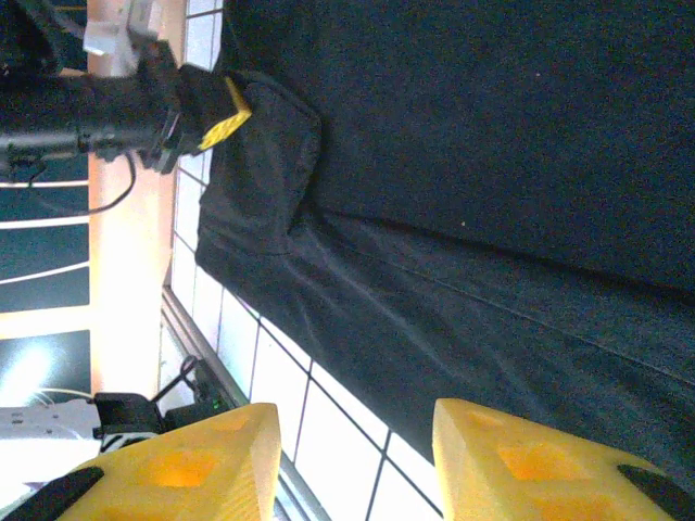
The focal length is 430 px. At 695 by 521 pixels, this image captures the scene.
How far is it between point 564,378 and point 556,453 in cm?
13.5

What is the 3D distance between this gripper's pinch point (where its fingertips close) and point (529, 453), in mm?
36

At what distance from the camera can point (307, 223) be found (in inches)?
13.22

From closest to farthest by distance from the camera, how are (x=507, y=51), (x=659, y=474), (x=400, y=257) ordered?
(x=659, y=474), (x=507, y=51), (x=400, y=257)

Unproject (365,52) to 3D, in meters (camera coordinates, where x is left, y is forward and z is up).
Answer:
(-0.012, 0.279, 0.139)

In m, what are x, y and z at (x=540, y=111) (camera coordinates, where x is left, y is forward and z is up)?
(-0.086, 0.190, 0.069)

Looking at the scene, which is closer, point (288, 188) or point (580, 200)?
point (580, 200)

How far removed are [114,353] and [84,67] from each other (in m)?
0.454

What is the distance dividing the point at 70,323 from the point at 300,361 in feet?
1.643

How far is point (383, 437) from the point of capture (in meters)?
0.294

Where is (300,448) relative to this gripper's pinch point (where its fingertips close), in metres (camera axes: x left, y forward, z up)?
(0.045, 0.296, -0.133)

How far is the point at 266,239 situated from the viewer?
39.4cm

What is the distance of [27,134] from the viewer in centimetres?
28.3

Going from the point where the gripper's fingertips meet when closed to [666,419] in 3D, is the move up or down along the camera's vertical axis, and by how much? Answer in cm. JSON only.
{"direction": "down", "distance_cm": 2.3}

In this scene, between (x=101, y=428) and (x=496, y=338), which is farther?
(x=101, y=428)

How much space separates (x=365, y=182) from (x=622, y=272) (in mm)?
165

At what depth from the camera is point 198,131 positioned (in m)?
0.349

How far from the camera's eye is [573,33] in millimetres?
177

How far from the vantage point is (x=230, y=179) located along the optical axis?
0.441 metres

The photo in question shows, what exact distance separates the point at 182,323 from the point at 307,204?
0.396 meters

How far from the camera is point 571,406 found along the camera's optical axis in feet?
0.607

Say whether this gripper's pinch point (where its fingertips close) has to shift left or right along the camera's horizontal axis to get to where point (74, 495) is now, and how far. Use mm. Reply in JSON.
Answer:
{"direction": "left", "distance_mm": 39}

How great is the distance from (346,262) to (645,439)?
0.194 metres

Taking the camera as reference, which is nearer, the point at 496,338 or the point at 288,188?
the point at 496,338

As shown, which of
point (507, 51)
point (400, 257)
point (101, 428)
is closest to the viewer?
point (507, 51)

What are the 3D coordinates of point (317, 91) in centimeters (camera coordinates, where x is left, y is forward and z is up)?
(2.2, 32.4, 13.2)

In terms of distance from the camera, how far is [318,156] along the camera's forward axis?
32.7 cm
